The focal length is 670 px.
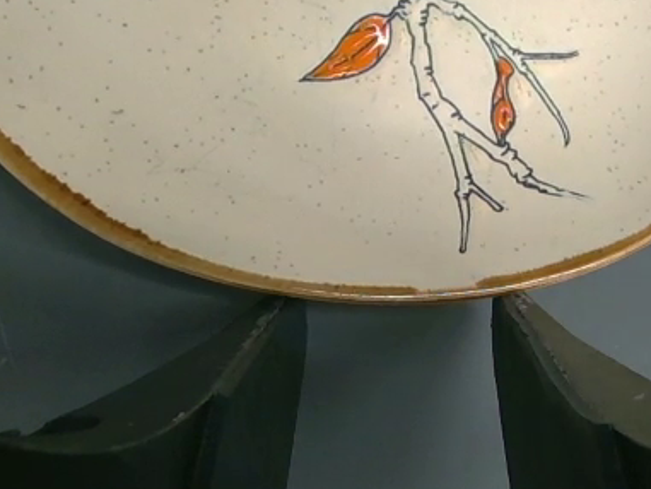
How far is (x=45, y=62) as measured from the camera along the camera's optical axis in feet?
0.398

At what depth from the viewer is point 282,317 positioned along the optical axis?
0.414 feet

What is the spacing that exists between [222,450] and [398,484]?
0.084 metres

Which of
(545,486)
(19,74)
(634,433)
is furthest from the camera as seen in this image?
(19,74)

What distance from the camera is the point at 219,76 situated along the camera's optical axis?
129mm

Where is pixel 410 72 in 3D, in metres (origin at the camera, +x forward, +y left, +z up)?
(0.135, -0.018, 0.035)

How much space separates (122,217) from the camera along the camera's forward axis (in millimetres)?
122

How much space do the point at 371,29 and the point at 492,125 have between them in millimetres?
32

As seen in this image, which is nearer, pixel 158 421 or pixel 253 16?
pixel 158 421

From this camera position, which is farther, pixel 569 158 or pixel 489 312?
pixel 489 312

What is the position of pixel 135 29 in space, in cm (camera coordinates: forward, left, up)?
(12.5, 3.5, 4.0)

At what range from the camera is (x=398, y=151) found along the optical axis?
0.133 m

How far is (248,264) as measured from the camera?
124 millimetres

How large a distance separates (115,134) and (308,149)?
35mm

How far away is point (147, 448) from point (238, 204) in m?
0.067

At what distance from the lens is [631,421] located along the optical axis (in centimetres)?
7.2

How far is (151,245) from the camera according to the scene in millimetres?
122

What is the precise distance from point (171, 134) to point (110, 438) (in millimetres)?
68

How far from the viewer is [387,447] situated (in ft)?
0.515

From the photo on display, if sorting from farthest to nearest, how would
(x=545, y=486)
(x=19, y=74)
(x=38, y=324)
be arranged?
(x=38, y=324) → (x=19, y=74) → (x=545, y=486)

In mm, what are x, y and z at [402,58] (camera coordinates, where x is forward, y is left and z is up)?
(135, -16, 38)

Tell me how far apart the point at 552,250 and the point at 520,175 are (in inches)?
0.67

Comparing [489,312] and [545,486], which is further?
[489,312]
